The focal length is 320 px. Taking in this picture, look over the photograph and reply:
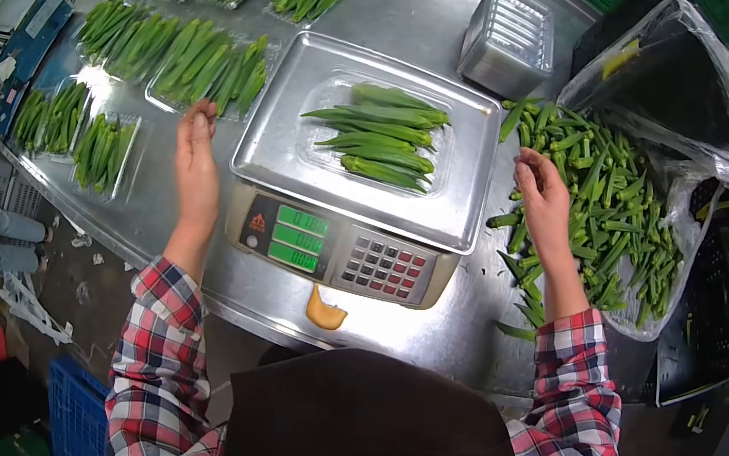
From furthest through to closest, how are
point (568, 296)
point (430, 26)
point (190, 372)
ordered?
1. point (430, 26)
2. point (568, 296)
3. point (190, 372)

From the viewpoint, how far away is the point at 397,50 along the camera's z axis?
0.530m

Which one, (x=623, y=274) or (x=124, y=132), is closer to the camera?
(x=124, y=132)

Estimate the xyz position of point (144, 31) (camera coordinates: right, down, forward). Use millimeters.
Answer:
(-412, -352, 396)

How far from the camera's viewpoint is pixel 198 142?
0.283m

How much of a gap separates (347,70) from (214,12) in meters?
0.376

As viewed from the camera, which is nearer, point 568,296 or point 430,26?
point 568,296

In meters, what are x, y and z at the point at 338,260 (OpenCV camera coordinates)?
(-0.036, 0.046, 0.444)

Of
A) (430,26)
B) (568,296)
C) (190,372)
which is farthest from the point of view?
(430,26)

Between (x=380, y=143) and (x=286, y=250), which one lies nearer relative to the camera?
(x=380, y=143)

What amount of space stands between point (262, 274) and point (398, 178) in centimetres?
25.7

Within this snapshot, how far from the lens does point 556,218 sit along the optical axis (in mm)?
317

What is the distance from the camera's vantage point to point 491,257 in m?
0.517

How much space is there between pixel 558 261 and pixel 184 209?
0.417 m

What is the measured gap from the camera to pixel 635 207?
47.5cm

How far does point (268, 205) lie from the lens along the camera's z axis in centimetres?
41.8

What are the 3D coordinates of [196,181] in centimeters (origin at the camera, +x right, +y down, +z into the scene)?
(-16.8, -4.3, 28.4)

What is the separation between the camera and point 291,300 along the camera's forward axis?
0.472 m

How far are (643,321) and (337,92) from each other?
2.798ft

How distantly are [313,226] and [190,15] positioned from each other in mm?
547

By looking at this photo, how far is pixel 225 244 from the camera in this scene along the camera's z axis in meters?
0.469

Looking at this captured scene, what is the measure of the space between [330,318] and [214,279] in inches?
7.69

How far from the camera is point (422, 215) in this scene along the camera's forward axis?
406 mm
